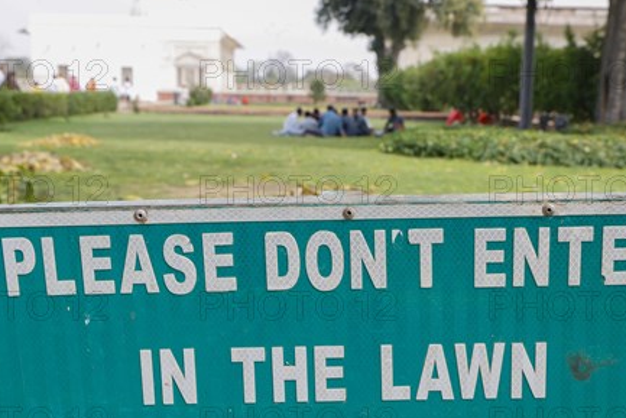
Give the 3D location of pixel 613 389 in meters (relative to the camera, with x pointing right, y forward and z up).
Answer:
(0.43, 1.17, -0.26)

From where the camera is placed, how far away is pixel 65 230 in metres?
1.16

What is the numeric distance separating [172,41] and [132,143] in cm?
3359

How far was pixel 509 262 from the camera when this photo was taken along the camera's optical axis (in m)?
1.15

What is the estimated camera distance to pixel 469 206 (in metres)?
1.13

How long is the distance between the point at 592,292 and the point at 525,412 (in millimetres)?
199

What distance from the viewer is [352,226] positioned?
1.15 metres

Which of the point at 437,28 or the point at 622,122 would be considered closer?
the point at 622,122

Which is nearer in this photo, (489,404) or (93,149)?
(489,404)

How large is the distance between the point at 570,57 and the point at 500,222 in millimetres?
18830

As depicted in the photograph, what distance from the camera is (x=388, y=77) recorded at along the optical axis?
32.3 m

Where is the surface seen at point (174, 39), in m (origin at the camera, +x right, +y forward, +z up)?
(-7.78, 47.08, 9.49)

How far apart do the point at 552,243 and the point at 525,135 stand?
468 inches

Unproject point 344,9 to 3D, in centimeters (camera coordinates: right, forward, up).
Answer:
(151, 3944, 944)

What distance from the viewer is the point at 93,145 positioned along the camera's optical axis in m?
14.3

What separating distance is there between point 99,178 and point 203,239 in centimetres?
808

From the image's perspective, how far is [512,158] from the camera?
11.7 meters

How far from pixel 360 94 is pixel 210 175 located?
3457 centimetres

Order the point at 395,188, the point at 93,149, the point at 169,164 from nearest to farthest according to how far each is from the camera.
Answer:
the point at 395,188
the point at 169,164
the point at 93,149

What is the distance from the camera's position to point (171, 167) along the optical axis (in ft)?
34.9

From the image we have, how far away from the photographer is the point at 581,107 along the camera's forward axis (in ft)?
61.3

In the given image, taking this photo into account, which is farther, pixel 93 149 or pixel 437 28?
pixel 437 28

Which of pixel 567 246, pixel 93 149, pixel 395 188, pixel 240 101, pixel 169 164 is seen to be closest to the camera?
pixel 567 246
